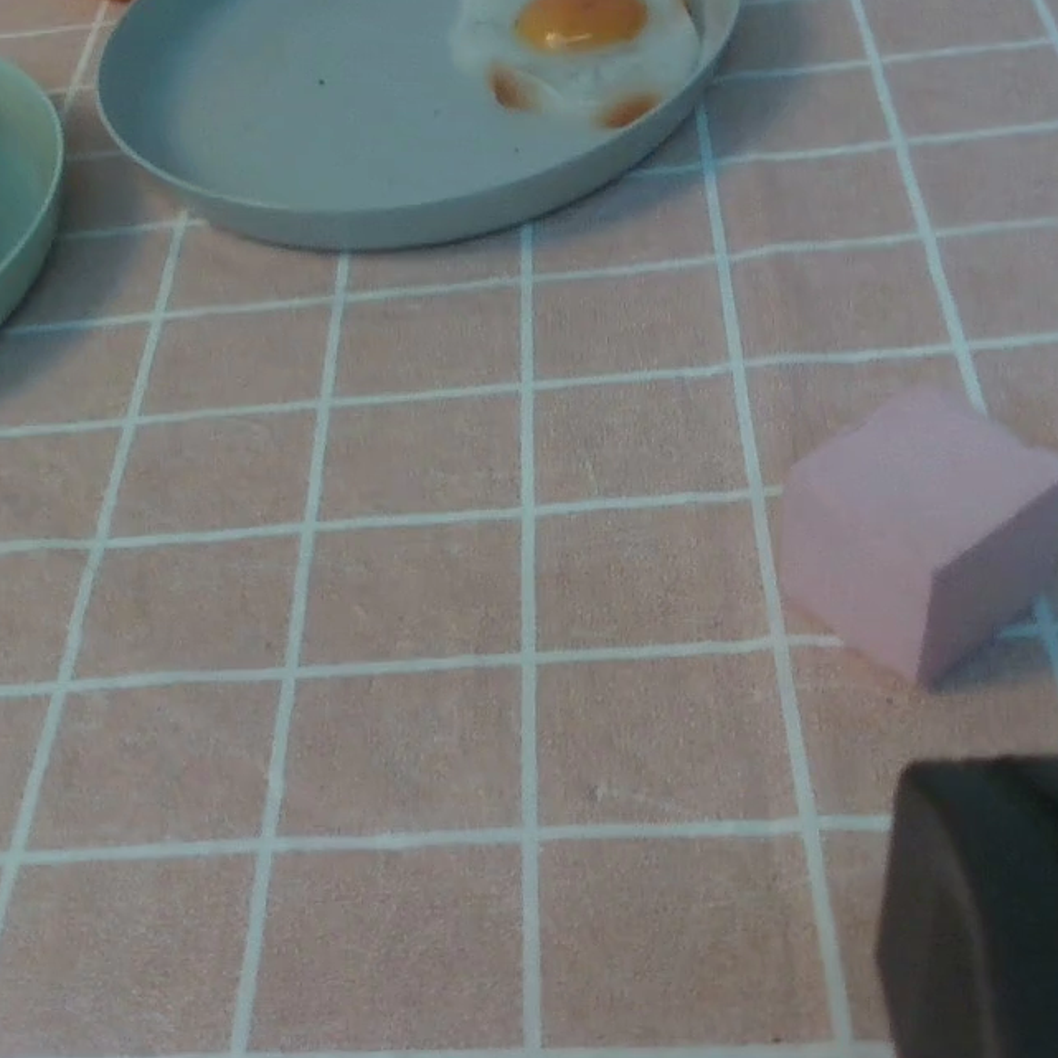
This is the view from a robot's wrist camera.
- When the orange yolk is the comparison point, does the pink cube at [921, 512] sit farther from the camera or closer to it? Return JSON.
- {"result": "closer"}
- Would a person carrying the orange yolk over to the pink cube at [921, 512] have to move it toward the right or the left side of the photo? Return JSON.
- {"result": "right"}
- Vertically in the frame, which direction is the orange yolk from the pink cube at [921, 512]: down or up? Return JSON.
- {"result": "up"}
- Estimate the width of the pink cube at [921, 512]: is it below 2 cm? Return JSON.
- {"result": false}
